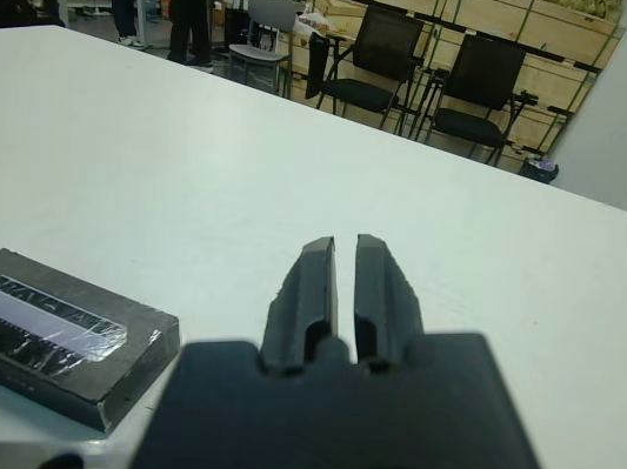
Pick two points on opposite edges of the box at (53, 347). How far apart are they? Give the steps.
Actual size ≈ 6.4 cm
Endpoints: (32, 400), (80, 280)
Apparent size = sqrt((80 - 32)^2 + (400 - 280)^2) = 129 px
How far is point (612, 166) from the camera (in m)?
2.071
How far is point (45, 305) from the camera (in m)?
0.179
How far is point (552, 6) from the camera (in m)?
2.060
